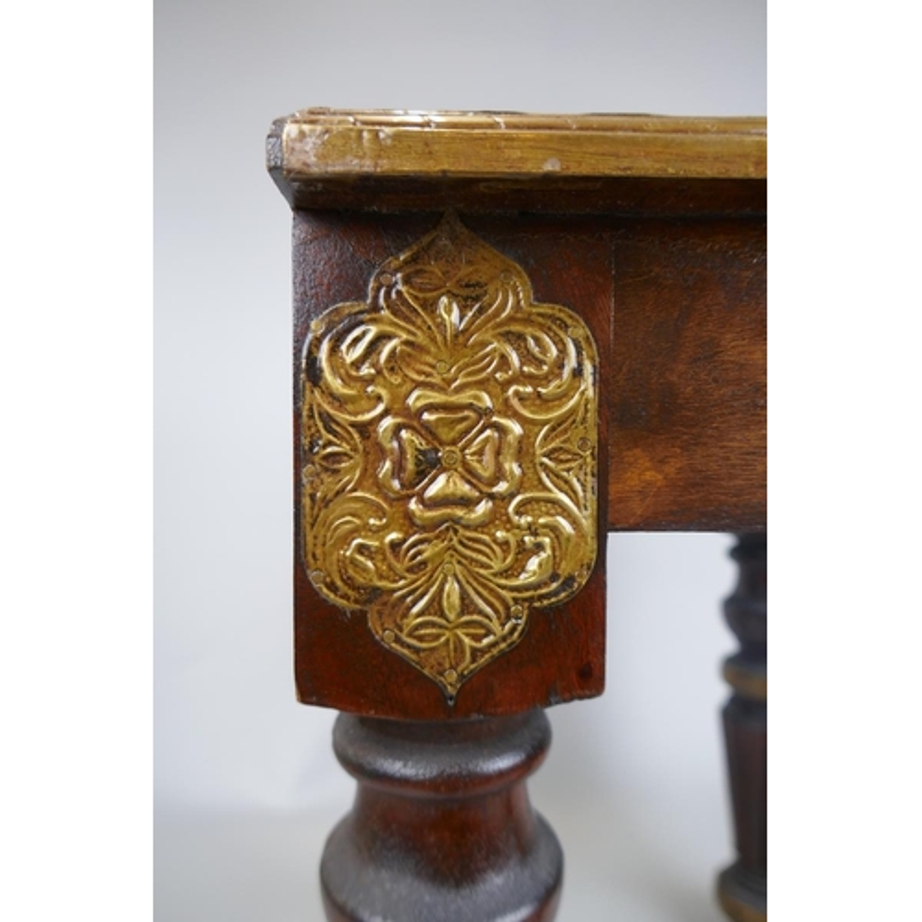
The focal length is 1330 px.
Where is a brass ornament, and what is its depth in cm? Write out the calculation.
Position in the image: (449, 454)
Edge pixels: (449, 697), (452, 214)
Apparent span = √((452 − 449)² + (697 − 214)²) = 483 px
Real span ≈ 10.5 cm
Depth = focal length × real span / apparent span = 1330 × 10.5 / 483 = 28.9 cm
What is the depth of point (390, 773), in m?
0.317
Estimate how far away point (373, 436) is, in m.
0.287
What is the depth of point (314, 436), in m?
0.288
